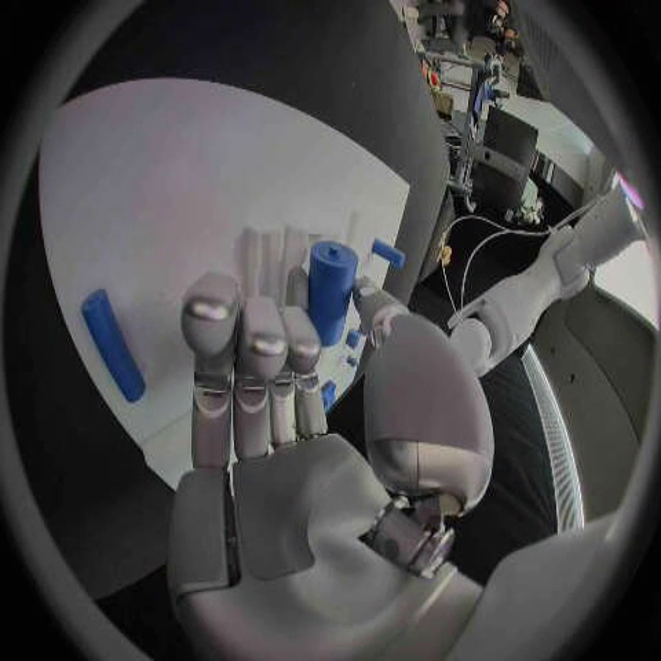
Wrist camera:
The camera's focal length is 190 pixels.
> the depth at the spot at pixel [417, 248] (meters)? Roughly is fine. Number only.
0.45
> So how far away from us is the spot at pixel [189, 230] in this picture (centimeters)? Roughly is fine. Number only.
8
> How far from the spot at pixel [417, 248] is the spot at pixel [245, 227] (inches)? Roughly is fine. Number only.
19
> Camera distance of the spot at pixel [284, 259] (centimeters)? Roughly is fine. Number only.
13
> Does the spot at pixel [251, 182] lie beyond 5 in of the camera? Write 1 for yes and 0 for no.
0
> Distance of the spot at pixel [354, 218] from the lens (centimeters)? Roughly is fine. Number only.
18
